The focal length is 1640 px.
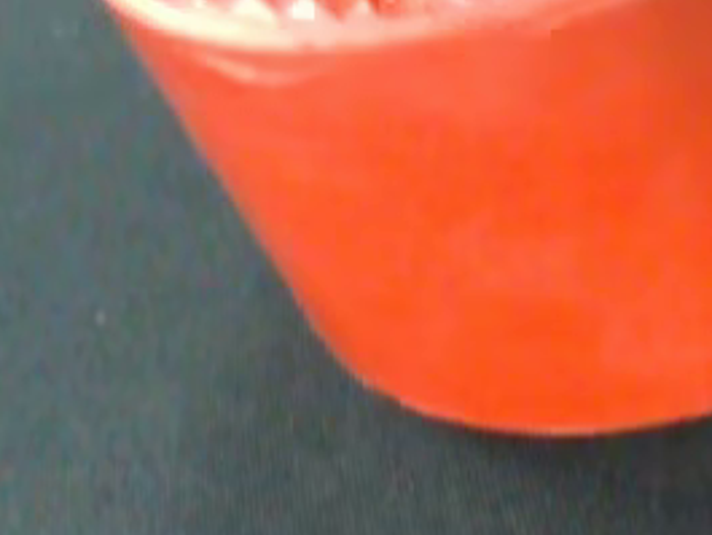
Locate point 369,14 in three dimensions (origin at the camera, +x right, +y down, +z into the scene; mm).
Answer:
(1, -26, 169)

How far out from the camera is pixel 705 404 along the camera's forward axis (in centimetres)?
15.2

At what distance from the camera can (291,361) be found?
184 millimetres

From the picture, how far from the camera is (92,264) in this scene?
0.21 m

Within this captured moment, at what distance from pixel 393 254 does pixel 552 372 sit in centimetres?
1.9

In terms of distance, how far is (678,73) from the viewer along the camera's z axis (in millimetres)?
127

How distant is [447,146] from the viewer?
0.13 metres

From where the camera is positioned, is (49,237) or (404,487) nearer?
(404,487)

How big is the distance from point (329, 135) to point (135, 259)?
74mm

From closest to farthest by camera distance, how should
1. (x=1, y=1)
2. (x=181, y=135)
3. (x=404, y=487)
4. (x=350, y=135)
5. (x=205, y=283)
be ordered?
(x=350, y=135) → (x=404, y=487) → (x=205, y=283) → (x=181, y=135) → (x=1, y=1)

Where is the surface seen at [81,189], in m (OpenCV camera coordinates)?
(-0.036, -0.010, 0.223)

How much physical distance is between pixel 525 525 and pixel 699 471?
0.02m

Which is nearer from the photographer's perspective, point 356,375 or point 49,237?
point 356,375

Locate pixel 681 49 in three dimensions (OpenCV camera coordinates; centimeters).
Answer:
(2.5, -1.7, 12.6)

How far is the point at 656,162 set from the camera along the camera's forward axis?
133 mm

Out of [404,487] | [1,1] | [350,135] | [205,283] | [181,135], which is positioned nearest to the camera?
[350,135]

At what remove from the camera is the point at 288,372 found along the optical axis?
18.3 centimetres

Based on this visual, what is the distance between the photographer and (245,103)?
0.468 feet

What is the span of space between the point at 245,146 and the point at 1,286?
76mm

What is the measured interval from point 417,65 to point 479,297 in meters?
0.03

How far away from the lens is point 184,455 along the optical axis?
18.1cm

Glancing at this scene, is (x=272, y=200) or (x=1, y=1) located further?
(x=1, y=1)

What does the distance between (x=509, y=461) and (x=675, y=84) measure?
0.05 meters
